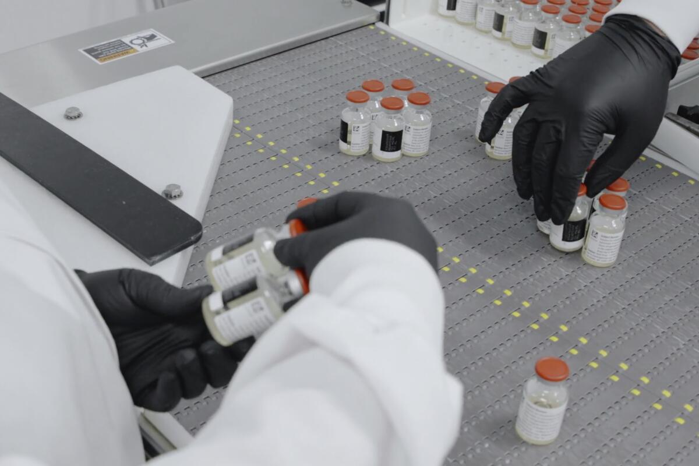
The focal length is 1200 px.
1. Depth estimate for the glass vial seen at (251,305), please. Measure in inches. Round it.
It's about 26 in away.
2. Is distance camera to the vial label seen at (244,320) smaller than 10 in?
no
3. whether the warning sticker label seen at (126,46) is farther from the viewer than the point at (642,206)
yes
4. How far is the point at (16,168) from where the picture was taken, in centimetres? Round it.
98 cm, roughly.
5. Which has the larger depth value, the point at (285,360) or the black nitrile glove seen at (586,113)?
The black nitrile glove seen at (586,113) is further away.
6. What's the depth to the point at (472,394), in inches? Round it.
It's roughly 33 in from the lens.
